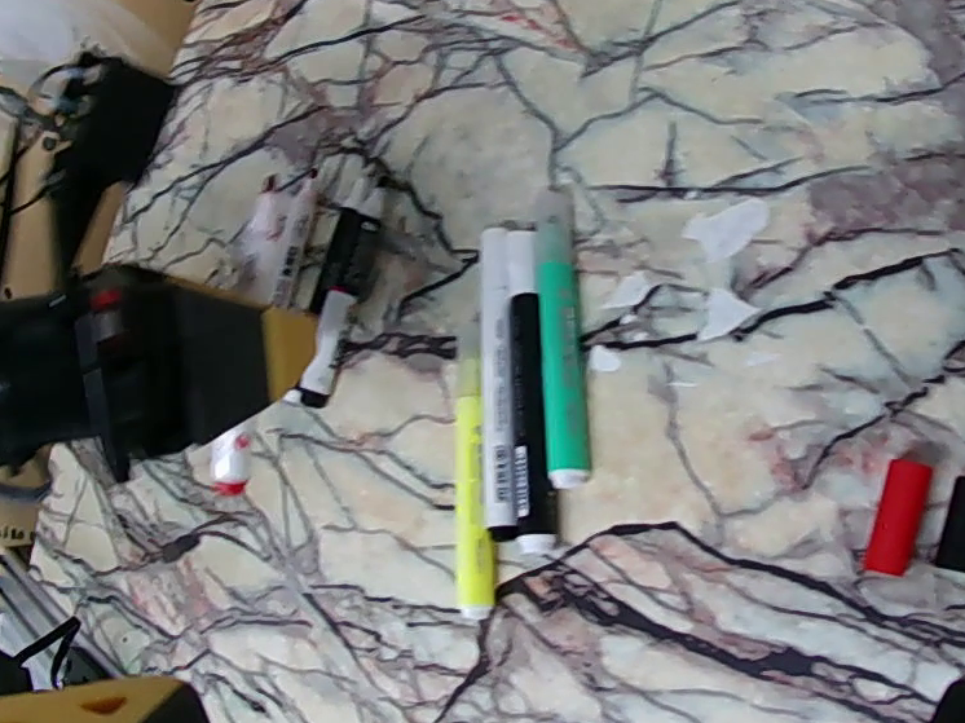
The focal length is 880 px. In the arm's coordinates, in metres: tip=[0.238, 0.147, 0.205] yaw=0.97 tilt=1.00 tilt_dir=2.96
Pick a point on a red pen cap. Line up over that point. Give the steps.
Red pen cap: at (903, 497)
Going straight down, the gripper lands at: (929, 604)
Offset right in the picture ≈ -0.005 m
Offset up in the picture ≈ 0.037 m
Picture right, in the arm's axes = (cos(yaw), sin(yaw)) = (cos(0.97), sin(0.97)) = (0.565, 0.825)
Picture up, in the arm's axes = (-sin(yaw), cos(yaw)) = (-0.825, 0.565)
Move = offset right * picture right + offset up * picture up = -0.005 * (0.565, 0.825) + 0.037 * (-0.825, 0.565) = (-0.033, 0.017) m
Goal = tip + move = (0.238, 0.147) + (-0.033, 0.017) = (0.205, 0.164) m
Length of the move = sqrt((-0.033)^2 + 0.017^2) = 0.037 m
Lined up already (within 0.02 m)? 0.037 >= 0.02, so no
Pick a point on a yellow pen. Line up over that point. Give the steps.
Yellow pen: at (467, 409)
Going straight down, the gripper lands at: (929, 604)
Offset right in the picture ≈ -0.191 m
Offset up in the picture ≈ 0.092 m
Picture right, in the arm's axes = (cos(yaw), sin(yaw)) = (cos(0.97), sin(0.97)) = (0.565, 0.825)
Picture up, in the arm's axes = (-sin(yaw), cos(yaw)) = (-0.825, 0.565)
Move = offset right * picture right + offset up * picture up = -0.191 * (0.565, 0.825) + 0.092 * (-0.825, 0.565) = (-0.184, -0.106) m
Goal = tip + move = (0.238, 0.147) + (-0.184, -0.106) = (0.054, 0.041) m
Length of the move = sqrt((-0.184)^2 + (-0.106)^2) = 0.212 m
Lined up already (within 0.02 m)? 0.212 >= 0.02, so no
